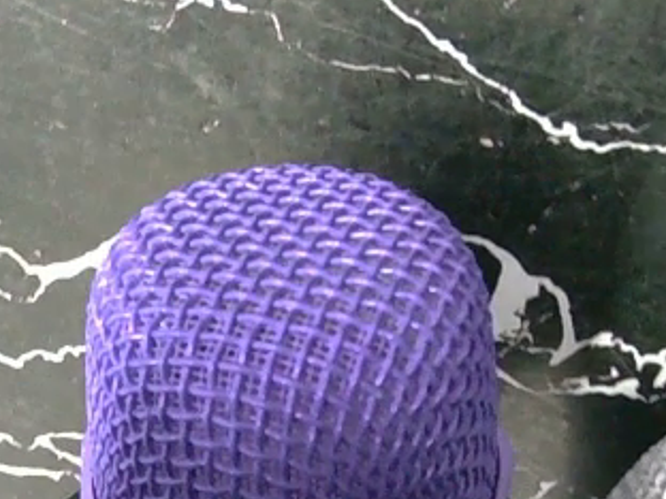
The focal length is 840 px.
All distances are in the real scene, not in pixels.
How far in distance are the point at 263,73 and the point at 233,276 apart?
0.054m

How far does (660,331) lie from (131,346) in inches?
3.48

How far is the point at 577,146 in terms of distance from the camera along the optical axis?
123 millimetres

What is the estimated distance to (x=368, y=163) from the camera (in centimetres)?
13.3

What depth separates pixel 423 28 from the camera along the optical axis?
121 millimetres

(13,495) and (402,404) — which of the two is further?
(13,495)

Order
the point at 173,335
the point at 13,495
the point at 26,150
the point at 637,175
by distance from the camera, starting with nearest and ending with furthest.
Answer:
the point at 173,335 < the point at 637,175 < the point at 26,150 < the point at 13,495

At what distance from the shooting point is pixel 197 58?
13.2 cm

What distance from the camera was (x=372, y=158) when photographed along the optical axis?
0.132 meters

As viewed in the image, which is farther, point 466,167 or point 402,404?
point 466,167

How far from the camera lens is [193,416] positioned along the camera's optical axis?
0.080 meters

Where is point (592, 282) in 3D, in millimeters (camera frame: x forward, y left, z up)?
(133, -41, -5)

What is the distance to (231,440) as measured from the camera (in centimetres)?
7.9

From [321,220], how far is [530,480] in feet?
0.293

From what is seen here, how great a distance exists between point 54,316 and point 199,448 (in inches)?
3.84

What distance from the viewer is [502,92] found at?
12.2 centimetres

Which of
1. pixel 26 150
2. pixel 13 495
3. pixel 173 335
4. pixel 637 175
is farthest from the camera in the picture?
pixel 13 495

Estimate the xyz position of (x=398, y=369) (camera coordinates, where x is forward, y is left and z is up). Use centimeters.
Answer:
(8.2, -0.6, -1.2)

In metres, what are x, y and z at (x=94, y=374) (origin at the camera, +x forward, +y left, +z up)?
(0.089, 0.026, -0.013)

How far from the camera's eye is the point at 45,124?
0.145 m

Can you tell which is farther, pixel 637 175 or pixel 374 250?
pixel 637 175

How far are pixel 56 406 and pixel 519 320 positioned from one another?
0.340 ft
